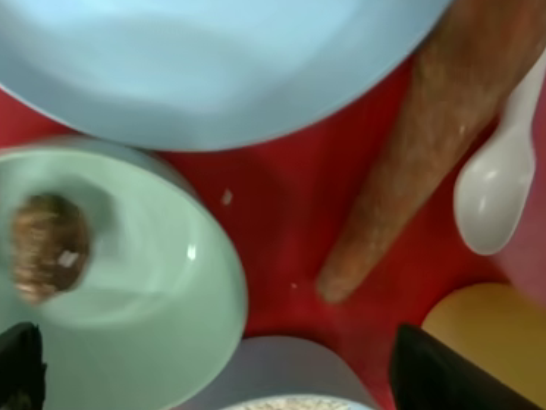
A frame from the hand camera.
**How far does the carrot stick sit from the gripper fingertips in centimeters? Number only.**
10.9

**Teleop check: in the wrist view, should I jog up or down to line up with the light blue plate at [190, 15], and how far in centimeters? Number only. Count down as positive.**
-5.1

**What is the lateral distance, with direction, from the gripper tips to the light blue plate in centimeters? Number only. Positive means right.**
-1.0

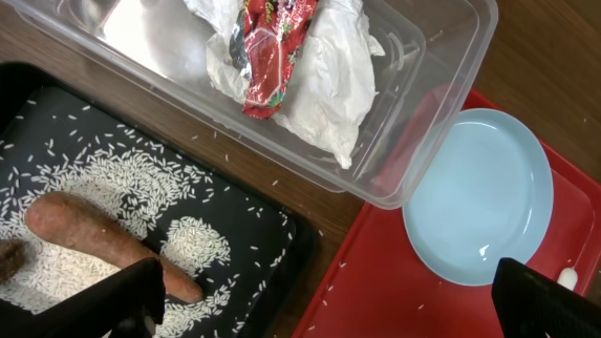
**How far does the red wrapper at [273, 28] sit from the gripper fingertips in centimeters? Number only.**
23.2

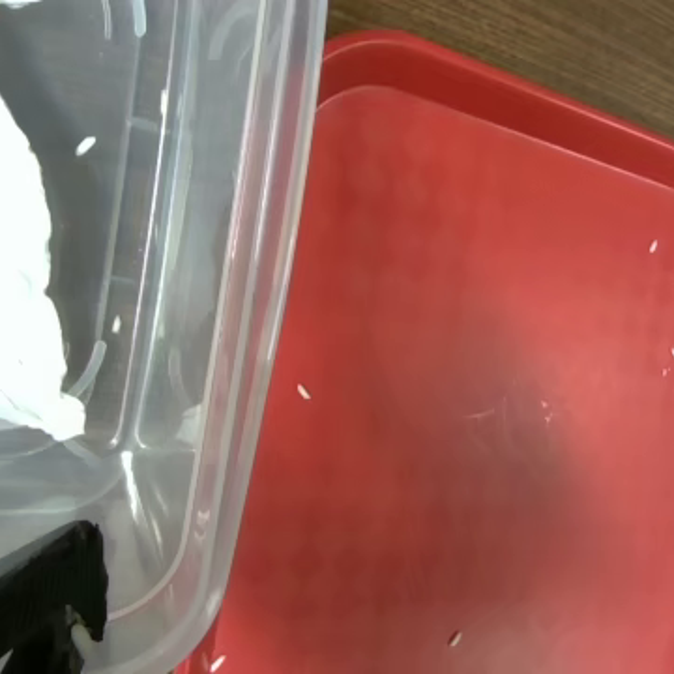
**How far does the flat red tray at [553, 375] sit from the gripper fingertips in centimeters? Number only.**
18.2

